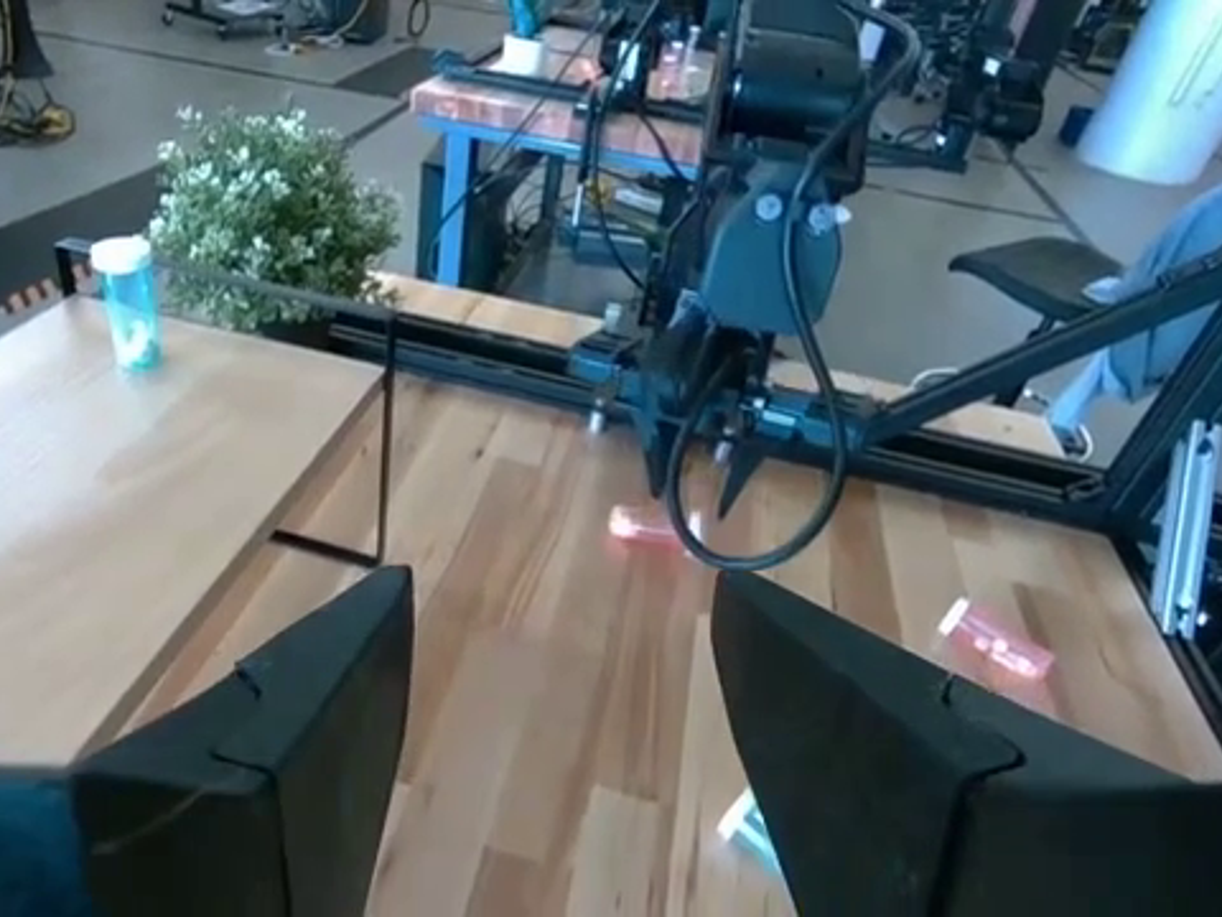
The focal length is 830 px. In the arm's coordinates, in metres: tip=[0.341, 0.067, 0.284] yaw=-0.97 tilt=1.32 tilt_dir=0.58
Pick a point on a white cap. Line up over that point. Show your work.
White cap: at (123, 253)
Where the gripper would land: below the image
Error right in the image ≈ -0.187 m
Error up in the image ≈ 0.300 m
Image right, in the arm's axes = (cos(yaw), sin(yaw)) = (cos(-0.97), sin(-0.97)) = (0.565, -0.825)
Image up, in the arm's axes = (-sin(yaw), cos(yaw)) = (0.825, 0.565)
Move = error right × image right + error up × image up = -0.187 × (0.565, -0.825) + 0.300 × (0.825, 0.565) = (0.142, 0.324) m
Goal = tip + move = (0.341, 0.067) + (0.142, 0.324) = (0.483, 0.391) m
Distance to move = √(0.142² + 0.324²) = 0.354 m
Lined up to begin with (within 0.02 m)? 0.354 ≥ 0.02, so no
